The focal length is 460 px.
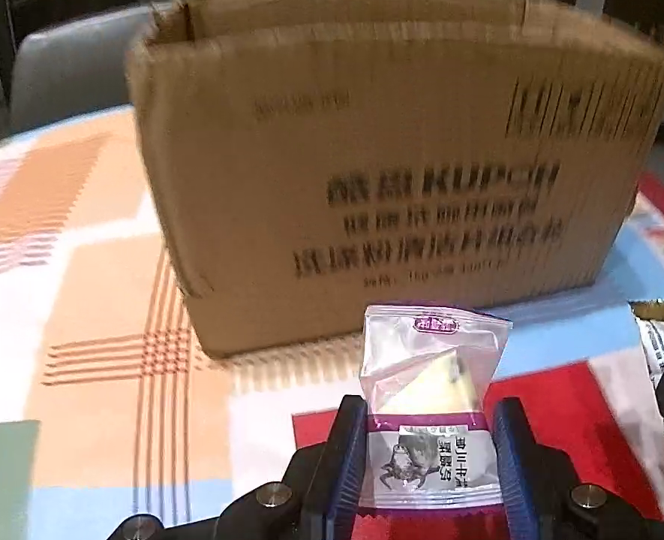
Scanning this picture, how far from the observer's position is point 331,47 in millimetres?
137

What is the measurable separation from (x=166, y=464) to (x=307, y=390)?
0.079 m

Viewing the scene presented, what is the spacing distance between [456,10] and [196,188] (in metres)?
0.214

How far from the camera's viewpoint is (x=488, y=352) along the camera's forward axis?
118 millimetres

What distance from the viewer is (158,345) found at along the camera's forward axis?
0.242 m

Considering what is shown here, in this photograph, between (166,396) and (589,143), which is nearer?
(589,143)

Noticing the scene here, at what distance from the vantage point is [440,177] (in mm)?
180

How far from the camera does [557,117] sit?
0.166 metres

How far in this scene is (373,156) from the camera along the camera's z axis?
168 millimetres

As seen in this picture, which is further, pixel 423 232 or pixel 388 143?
pixel 423 232

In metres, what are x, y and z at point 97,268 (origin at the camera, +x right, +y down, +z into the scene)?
(-0.165, -0.003, 0.292)

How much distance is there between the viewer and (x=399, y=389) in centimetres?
11.8

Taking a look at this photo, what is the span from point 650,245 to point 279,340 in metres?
0.277

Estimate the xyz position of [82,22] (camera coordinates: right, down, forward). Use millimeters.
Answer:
(-365, -335, 505)

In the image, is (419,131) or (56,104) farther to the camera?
(56,104)

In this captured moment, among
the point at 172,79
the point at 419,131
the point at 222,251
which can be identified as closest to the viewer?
the point at 172,79

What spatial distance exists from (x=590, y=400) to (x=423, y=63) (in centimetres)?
18.1

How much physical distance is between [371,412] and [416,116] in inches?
4.09

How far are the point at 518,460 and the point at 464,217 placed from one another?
5.14 inches

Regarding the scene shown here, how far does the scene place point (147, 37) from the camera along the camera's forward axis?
149 millimetres

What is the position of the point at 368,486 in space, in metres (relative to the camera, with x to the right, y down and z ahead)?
(0.007, 0.053, 0.105)

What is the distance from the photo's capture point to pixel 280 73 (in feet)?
0.461

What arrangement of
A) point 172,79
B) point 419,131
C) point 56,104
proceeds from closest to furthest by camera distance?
point 172,79
point 419,131
point 56,104
